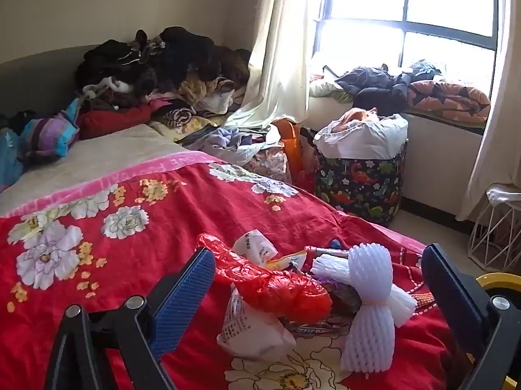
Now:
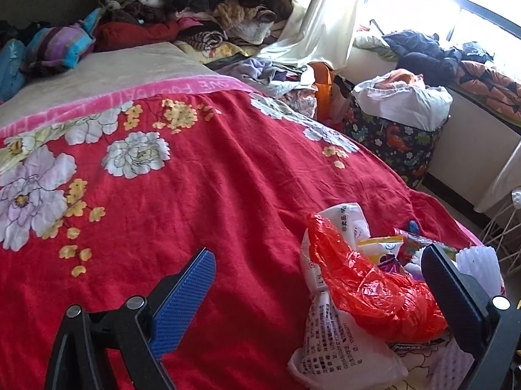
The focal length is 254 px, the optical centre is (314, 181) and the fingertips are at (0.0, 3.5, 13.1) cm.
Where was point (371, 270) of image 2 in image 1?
[245, 266]
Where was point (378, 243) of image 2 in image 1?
[288, 257]
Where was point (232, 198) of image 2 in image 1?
[191, 243]
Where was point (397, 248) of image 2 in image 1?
[302, 259]
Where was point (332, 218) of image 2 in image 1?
[240, 242]
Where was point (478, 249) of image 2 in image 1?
[360, 247]
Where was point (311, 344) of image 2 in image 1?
[225, 320]
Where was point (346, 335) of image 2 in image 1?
[241, 310]
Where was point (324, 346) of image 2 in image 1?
[229, 319]
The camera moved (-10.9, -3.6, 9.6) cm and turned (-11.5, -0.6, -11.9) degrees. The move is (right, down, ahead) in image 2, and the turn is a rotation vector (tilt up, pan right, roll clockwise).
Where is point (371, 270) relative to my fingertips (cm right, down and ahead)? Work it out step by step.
Match in image 1: (245, 266)
Lens distortion: too large to triangulate
Depth by eye ≈ 12.9 cm
Right of the camera ≈ 3.1 cm
Down from the camera ≈ 4.8 cm
Offset = (right, down, depth) − fingertips = (3.1, 4.8, 12.9) − (0.0, 3.5, 13.1) = (3.1, 1.3, -0.2) cm
Would closing now pinch that exact spot? maybe
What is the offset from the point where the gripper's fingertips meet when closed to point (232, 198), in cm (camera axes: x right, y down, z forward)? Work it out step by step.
Match in image 1: (191, 243)
Lens distortion: too large to triangulate
Depth by eye ≈ 27.3 cm
Right of the camera ≈ -9.2 cm
Down from the camera ≈ 1.8 cm
Offset = (right, down, depth) − fingertips = (-9.2, 1.8, 27.3) − (0.0, 3.5, 13.1) = (-9.2, -1.7, 14.2) cm
Would closing now pinch that exact spot? no
